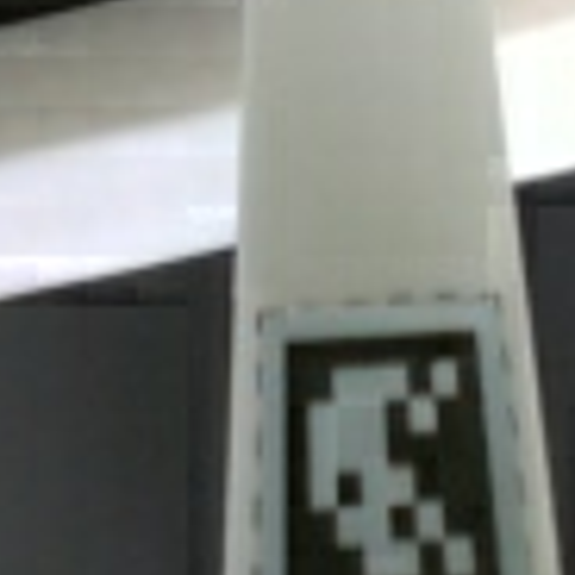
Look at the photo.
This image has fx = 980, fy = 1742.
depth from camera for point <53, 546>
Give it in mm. Roughly 302 mm.
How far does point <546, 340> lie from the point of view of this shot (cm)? The camera is 26.3 cm from point <546, 340>.
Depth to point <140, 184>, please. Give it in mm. I'd estimate 211 mm.
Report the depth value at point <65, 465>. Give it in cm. Somewhere near 28.9 cm.
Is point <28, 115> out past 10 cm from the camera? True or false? true
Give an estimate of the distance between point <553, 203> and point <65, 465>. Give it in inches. The distance is about 5.7 in.
